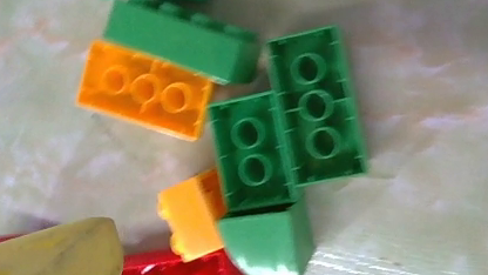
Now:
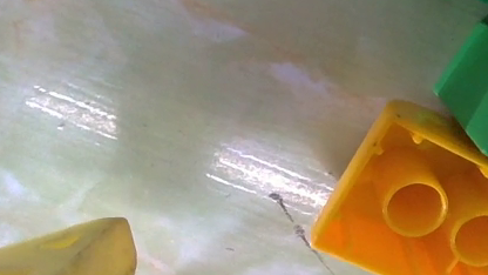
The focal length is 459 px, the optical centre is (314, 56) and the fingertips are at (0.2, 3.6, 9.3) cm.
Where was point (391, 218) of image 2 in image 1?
[107, 86]
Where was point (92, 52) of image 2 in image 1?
[18, 68]
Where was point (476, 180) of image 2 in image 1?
[136, 62]
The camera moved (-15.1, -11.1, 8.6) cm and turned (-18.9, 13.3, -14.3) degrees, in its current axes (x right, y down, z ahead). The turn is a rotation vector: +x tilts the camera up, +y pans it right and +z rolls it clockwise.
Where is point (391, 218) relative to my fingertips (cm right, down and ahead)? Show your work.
Match in image 1: (107, 86)
Lens distortion: small
Without the rotation = (107, 86) rotated by (18.9, -13.3, 14.3) degrees = (-37, -155)
Disparity in x = -37 - 391 = -428 px
Pixels from centre = -37 - 314 = -351 px
Depth = (focal length · move right - pixels from centre · move ahead) / disparity = (459 · (-15.1) - (-351) · 8.6) / (-428) = (-6930.9 - (-3018.6)) / (-428) = -3912.3 / (-428) = 9.1 cm
Right of the camera = (x - centre x) · depth / focal length = (391 - 314) · 9.1 / 459 = 1.5 cm
Down from the camera = (y - centre y) · depth / focal length = (218 - 56) · 9.1 / 459 = 3.2 cm
From the fingertips = (right, down, depth) - fingertips = (1.5, 3.2, 9.1) - (0.2, 3.6, 9.3) = (1.3, -0.4, -0.2) cm
Between the fingers? yes
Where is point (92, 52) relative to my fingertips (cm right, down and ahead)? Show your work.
Match in image 1: (18, 68)
Lens distortion: small
Without the rotation = (18, 68) rotated by (18.9, -13.3, 14.3) degrees = (-170, -218)
Disparity in y = -218 - 52 = -270 px
Pixels from centre = -218 - 56 = -274 px
Depth = (focal length · move down - pixels from centre · move ahead) / disparity = (459 · (-11.1) - (-274) · 8.6) / (-270) = (-5094.9 - (-2356.4)) / (-270) = -2738.5 / (-270) = 10.1 cm
Right of the camera = (x - centre x) · depth / focal length = (92 - 314) · 10.1 / 459 = -4.9 cm
Down from the camera = (y - centre y) · depth / focal length = (52 - 56) · 10.1 / 459 = -0.1 cm
From the fingertips = (right, down, depth) - fingertips = (-4.9, -0.1, 10.1) - (0.2, 3.6, 9.3) = (-5.1, -3.7, 0.8) cm
Between the fingers? no
